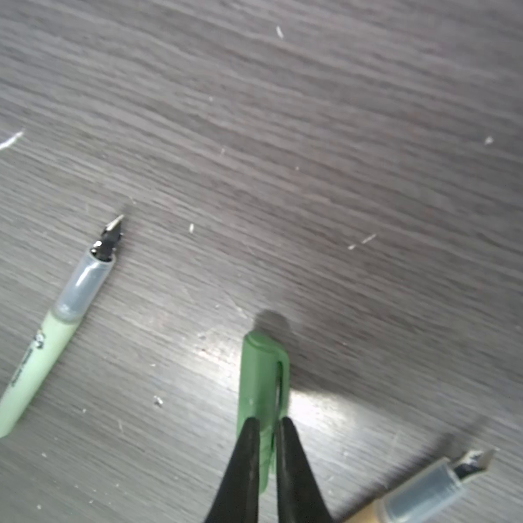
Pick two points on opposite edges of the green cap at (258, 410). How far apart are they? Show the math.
Actual size ≈ 1.8 cm
Opposite edges: (237, 409), (287, 412)
Size in pixels = √((287 - 237)² + (412 - 409)²) = 50 px
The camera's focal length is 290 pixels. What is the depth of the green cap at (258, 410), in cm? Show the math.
Depth = focal length · actual size / size in pixels = 290 · 1.8 / 50 = 10.4 cm
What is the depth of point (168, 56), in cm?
9.5
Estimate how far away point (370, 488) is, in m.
0.110
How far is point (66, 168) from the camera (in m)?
0.111
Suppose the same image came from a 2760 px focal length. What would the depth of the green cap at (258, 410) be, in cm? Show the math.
Depth = focal length · actual size / size in pixels = 2760 · 1.8 / 50 = 99.4 cm
